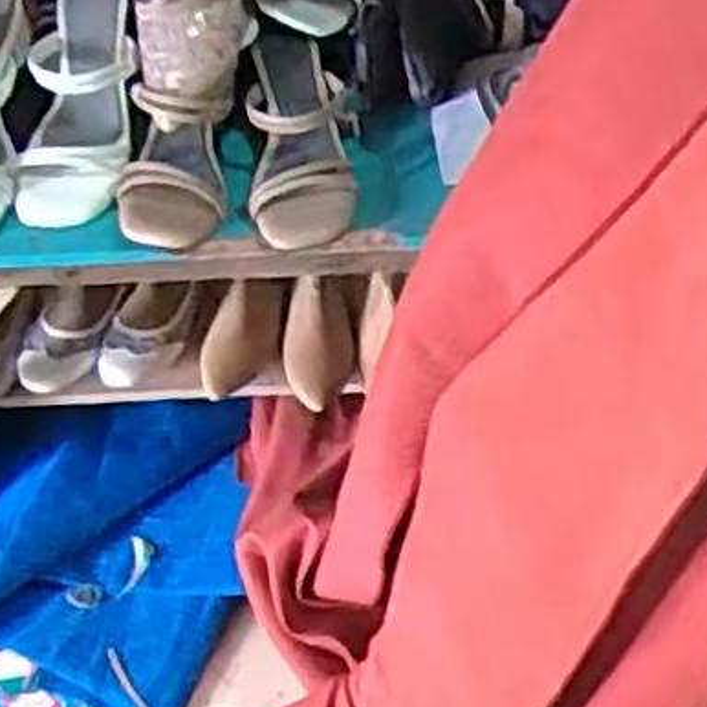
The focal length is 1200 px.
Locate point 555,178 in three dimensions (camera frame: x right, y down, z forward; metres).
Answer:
(0.135, -0.116, 0.803)

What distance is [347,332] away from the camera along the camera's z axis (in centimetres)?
128.2

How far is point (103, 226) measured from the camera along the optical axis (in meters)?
0.956

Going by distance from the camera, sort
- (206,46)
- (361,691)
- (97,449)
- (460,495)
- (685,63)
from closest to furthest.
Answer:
(685,63)
(206,46)
(460,495)
(361,691)
(97,449)

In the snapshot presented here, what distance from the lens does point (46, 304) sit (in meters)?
1.291

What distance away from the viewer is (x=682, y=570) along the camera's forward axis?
823 mm

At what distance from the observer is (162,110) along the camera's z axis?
3.095 feet

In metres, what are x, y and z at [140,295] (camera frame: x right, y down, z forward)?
(-0.226, -0.061, 1.269)

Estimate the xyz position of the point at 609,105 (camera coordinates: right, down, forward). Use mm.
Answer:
(159, -154, 752)

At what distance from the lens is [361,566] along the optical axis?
1.302 meters

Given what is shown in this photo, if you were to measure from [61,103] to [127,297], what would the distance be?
0.346 meters

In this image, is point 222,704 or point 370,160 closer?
point 370,160

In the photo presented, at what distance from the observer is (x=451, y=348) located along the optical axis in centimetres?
95.8

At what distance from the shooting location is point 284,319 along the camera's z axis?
4.254 feet

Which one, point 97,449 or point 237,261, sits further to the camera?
point 97,449

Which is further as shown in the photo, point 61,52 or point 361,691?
point 361,691

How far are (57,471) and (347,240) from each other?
61.7 cm

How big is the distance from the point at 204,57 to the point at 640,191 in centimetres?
37.1

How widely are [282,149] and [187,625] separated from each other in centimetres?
61.8

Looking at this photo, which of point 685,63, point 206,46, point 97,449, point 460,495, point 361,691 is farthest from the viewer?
point 97,449

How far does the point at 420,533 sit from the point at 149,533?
415mm

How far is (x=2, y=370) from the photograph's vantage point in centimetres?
127.3

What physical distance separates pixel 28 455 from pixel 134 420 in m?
0.130
